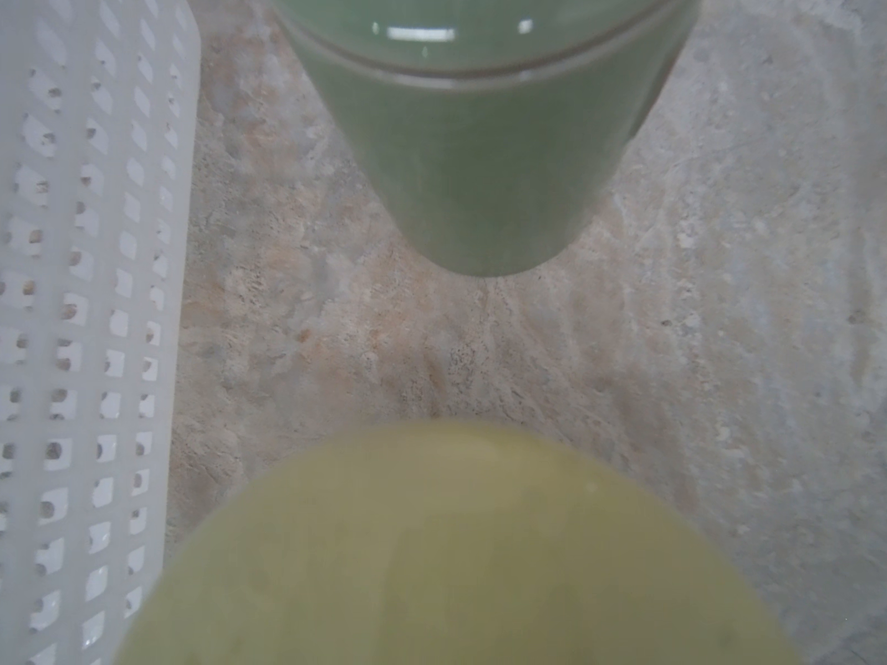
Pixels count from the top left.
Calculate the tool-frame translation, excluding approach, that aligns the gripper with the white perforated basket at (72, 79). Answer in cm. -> 10.7 cm to the left, then 10.4 cm up
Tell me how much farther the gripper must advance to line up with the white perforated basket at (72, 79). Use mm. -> approximately 58 mm
